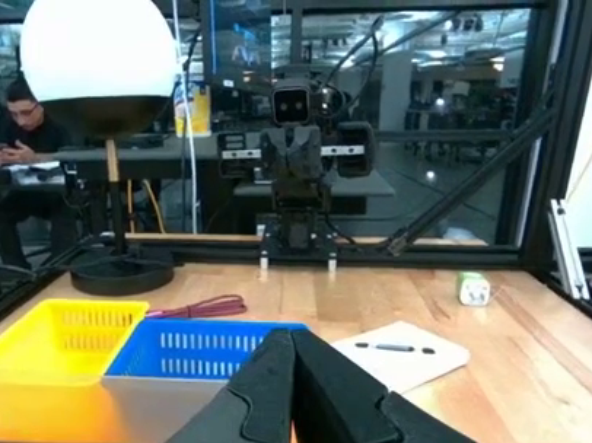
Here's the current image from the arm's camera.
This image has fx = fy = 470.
What's the z-distance of the blue basket near (177, 349) from the camera?
a. 47.2 inches b. 28.6 inches c. 10.5 inches d. 17.4 inches
=> d
What lateral offset separates the blue basket near (177, 349) from the gripper's fingertips?
a. right by 2.6 inches b. left by 2.6 inches
=> b
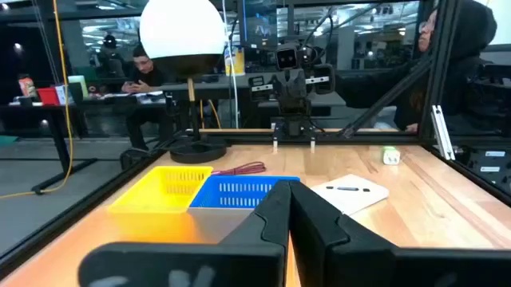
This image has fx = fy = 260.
What's the z-distance of the blue basket near (229, 191) from the camera?
a. 17.3 inches b. 10.2 inches
=> a
What lateral offset separates the blue basket near (229, 191) from the gripper's fingertips?
a. right by 2.3 inches b. left by 2.3 inches
=> b
